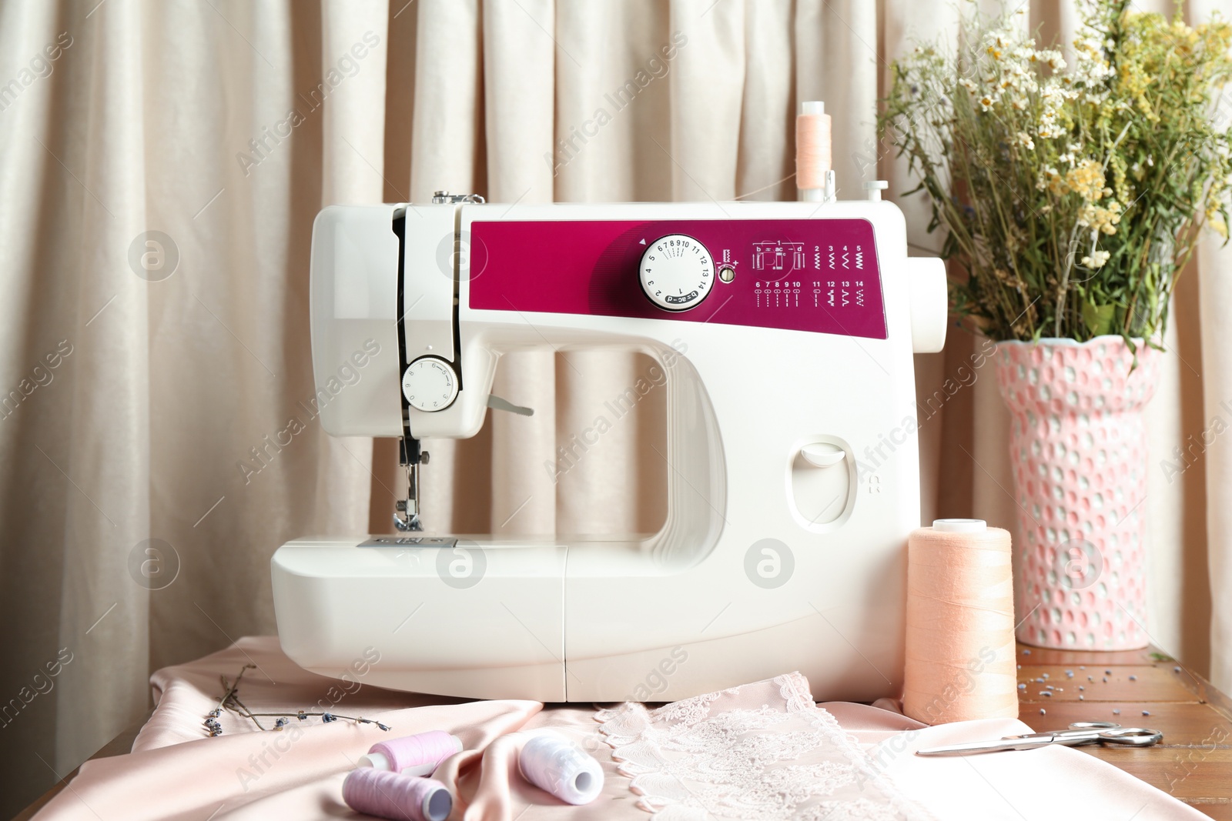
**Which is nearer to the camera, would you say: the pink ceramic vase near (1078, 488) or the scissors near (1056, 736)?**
The scissors.

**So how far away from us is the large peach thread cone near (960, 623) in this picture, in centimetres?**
79.6 cm.

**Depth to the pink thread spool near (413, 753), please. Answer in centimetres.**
73.2 cm.

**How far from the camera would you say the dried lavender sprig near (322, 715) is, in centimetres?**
83.4 cm.

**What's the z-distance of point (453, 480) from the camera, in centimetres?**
119.4 cm.

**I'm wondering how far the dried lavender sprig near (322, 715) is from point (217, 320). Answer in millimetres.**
507 mm.

